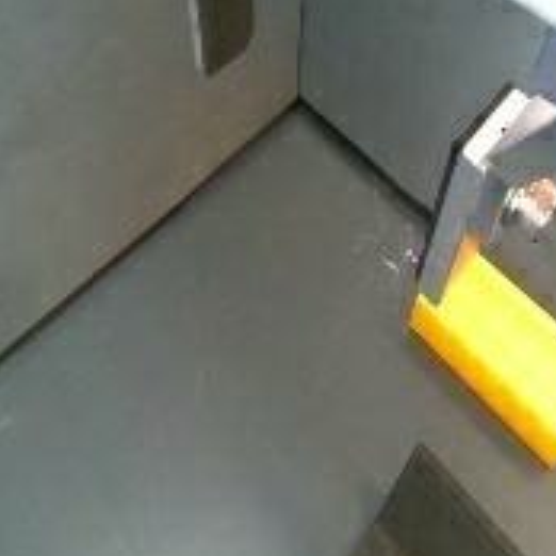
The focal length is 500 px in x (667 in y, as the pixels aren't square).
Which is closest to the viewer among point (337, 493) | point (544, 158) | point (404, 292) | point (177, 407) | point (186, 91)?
point (544, 158)

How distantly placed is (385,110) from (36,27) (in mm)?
235

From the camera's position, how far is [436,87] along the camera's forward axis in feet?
1.122

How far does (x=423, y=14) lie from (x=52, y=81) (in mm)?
251

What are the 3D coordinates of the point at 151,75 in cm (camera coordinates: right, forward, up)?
(-8.6, 33.9, 10.4)

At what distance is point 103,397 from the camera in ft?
0.995

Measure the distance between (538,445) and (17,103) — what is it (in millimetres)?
338

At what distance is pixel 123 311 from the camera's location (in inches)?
12.92

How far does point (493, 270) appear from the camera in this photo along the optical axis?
0.302 metres

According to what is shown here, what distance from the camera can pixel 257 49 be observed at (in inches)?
14.84

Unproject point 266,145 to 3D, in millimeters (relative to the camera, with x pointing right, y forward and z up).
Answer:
(-9, 389, 78)

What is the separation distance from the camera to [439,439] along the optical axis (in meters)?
0.288

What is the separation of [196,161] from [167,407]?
0.135 metres

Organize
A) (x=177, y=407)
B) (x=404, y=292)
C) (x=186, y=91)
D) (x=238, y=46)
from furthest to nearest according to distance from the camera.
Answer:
(x=186, y=91), (x=404, y=292), (x=177, y=407), (x=238, y=46)

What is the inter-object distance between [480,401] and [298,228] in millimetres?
145

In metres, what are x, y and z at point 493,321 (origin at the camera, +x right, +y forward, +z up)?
(0.129, 0.296, -0.019)

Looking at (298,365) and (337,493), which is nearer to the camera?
(337,493)

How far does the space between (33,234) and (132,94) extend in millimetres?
93

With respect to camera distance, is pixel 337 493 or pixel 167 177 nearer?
pixel 337 493

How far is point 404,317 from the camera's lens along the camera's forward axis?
1.059ft

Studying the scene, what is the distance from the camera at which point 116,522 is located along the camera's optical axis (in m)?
0.273

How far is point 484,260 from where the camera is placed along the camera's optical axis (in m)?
0.305

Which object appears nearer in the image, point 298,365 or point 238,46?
point 238,46
